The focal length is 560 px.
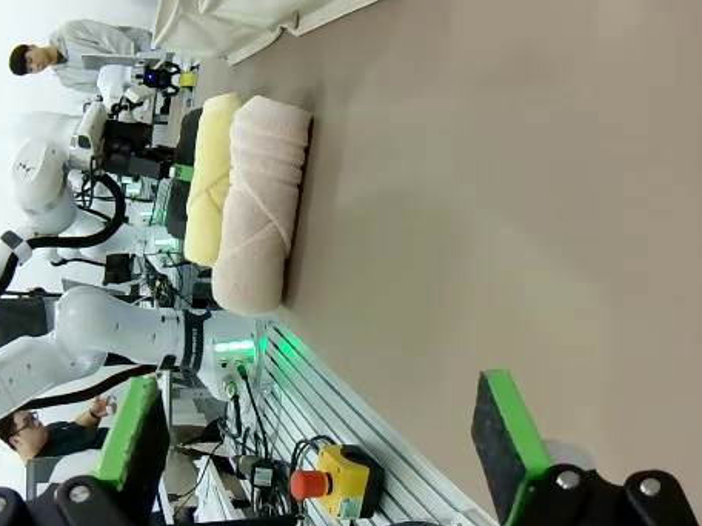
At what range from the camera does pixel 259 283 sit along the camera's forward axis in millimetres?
553

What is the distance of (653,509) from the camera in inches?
3.41

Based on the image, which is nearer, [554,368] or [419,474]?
[554,368]

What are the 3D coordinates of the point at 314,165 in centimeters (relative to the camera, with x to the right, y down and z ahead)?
(-3.5, -9.5, 53.7)

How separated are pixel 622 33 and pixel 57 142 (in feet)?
2.65

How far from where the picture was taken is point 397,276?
0.39m

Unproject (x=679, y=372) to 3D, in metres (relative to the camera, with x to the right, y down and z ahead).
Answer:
(0.134, 0.045, 0.197)

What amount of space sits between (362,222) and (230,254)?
0.548 ft

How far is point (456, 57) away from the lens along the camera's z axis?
0.34 m

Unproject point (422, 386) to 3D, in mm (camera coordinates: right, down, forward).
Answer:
(47, 81, 358)

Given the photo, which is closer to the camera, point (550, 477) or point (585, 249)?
point (550, 477)

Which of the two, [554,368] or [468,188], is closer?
[554,368]

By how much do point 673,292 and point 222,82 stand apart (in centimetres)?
87.1

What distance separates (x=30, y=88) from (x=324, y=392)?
513.7cm

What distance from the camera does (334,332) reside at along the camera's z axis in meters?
0.48

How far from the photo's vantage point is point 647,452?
0.21 meters

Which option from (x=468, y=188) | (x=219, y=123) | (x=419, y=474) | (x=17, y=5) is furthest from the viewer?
(x=17, y=5)

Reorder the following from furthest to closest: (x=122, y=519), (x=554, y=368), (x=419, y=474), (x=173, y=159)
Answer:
1. (x=173, y=159)
2. (x=419, y=474)
3. (x=554, y=368)
4. (x=122, y=519)

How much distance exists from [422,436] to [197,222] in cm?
45.0

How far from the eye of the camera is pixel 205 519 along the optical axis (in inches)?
50.44

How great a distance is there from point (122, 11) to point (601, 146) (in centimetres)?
582.4

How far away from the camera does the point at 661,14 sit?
0.671 ft

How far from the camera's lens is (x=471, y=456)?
30.9cm
